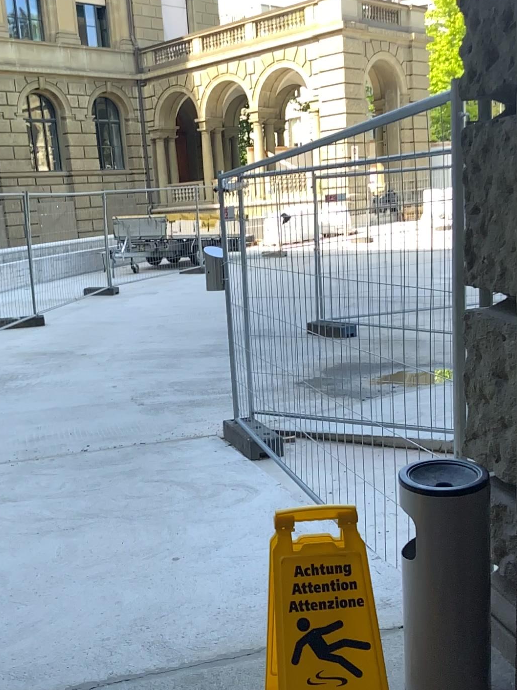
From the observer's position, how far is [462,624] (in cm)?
199

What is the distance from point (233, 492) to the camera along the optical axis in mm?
4254

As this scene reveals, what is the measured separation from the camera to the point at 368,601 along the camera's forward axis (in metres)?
1.88

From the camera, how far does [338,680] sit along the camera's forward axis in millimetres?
1840

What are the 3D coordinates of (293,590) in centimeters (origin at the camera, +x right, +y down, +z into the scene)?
(8, 58, 187)

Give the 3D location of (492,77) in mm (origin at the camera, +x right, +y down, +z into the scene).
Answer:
(547, -624, 1919)

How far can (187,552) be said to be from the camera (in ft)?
10.9

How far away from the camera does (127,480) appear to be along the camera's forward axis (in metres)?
4.70

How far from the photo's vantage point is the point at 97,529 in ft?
12.4

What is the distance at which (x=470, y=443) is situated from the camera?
2486 millimetres

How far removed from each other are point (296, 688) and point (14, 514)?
2719 millimetres

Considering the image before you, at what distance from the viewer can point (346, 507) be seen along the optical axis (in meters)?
1.91

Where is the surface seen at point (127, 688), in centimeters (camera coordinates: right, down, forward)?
(-37, 98, 224)
